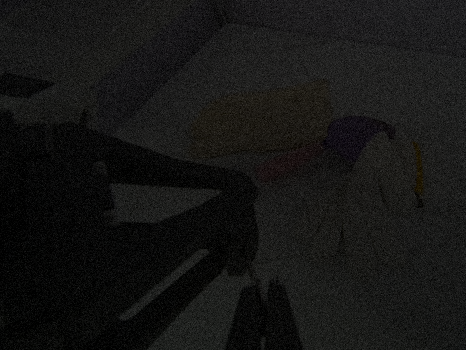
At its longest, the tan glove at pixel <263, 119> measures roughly 9.7 in.
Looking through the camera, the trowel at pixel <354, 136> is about 14.9 in away.
